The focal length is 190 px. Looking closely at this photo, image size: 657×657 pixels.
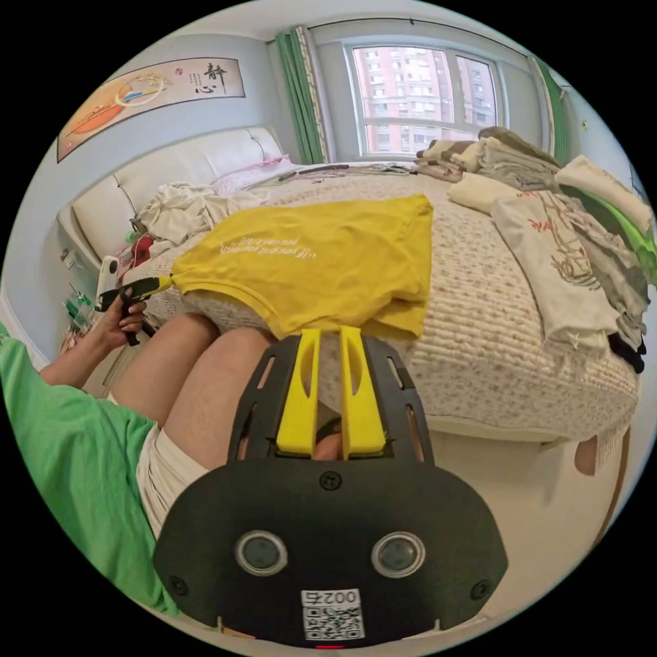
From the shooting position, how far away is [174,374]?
0.963 ft

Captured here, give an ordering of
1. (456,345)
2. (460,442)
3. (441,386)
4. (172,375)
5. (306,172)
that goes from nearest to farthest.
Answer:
(456,345)
(441,386)
(172,375)
(460,442)
(306,172)

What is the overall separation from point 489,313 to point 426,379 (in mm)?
119

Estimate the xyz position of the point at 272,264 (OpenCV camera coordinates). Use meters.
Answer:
(-0.096, -0.113, 0.295)

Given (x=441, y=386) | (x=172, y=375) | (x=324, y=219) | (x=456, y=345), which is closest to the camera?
(x=456, y=345)

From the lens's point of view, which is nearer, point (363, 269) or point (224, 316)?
point (363, 269)

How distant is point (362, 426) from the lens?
0.065 meters

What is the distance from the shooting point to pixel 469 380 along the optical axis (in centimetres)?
21.7

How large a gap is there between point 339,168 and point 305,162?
157.3 centimetres

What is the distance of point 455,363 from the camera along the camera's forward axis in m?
0.204

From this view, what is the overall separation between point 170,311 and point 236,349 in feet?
1.485

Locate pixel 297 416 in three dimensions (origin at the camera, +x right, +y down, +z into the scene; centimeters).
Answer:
(-1.3, 3.1, 6.8)

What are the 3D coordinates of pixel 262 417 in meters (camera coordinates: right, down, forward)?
(-0.026, 0.032, 0.066)

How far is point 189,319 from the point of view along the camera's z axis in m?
0.371

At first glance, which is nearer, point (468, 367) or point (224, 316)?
point (468, 367)

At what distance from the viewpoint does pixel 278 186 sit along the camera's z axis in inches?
38.80

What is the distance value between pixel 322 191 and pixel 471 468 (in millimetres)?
1257

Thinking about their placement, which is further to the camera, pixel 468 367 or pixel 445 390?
pixel 445 390

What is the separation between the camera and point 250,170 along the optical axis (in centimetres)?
128.0

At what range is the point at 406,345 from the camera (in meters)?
0.217

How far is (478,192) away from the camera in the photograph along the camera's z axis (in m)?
0.358

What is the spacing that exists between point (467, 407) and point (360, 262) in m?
0.292

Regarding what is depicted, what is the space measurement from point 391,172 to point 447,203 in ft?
2.076
